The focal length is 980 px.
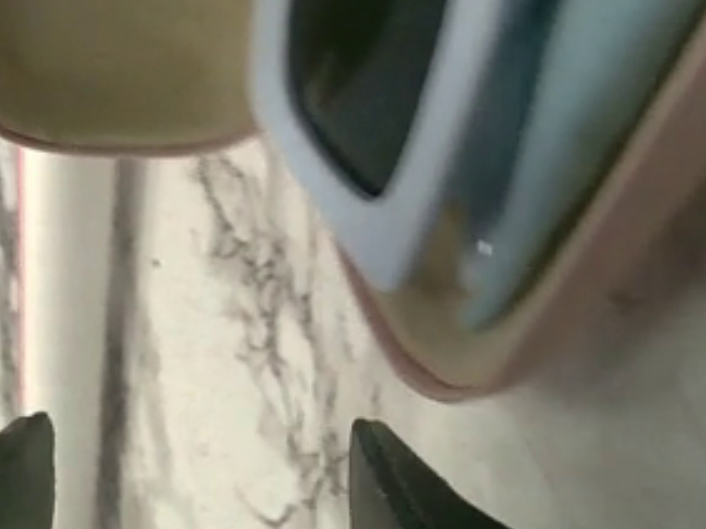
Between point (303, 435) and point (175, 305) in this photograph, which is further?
point (175, 305)

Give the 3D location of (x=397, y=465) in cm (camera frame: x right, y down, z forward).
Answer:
(0.5, 2.5, 12.1)

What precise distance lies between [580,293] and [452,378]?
2.4 centimetres

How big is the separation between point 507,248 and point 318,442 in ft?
0.339

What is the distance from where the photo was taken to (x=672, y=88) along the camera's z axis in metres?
0.094

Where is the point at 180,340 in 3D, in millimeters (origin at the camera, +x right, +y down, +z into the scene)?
(-45, 20, 253)

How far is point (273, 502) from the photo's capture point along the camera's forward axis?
0.230 metres

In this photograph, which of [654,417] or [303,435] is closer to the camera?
[654,417]

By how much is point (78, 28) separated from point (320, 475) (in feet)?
0.363

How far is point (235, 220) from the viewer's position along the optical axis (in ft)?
0.710

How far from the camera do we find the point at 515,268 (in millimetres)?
117

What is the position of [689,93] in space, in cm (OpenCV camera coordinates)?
(3.0, -1.5, 9.3)

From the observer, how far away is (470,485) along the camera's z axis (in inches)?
6.72

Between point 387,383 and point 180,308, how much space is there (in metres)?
0.083

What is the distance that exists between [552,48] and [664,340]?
1.95 inches

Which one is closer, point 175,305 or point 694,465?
point 694,465

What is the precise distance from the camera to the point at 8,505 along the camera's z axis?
0.368ft

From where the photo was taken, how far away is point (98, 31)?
143 mm

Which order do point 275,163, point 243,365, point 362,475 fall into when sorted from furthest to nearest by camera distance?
point 243,365 > point 275,163 > point 362,475

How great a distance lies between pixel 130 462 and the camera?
301 mm

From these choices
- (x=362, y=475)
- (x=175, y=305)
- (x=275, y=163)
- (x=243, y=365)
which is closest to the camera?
(x=362, y=475)

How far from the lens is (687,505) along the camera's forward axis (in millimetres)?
135
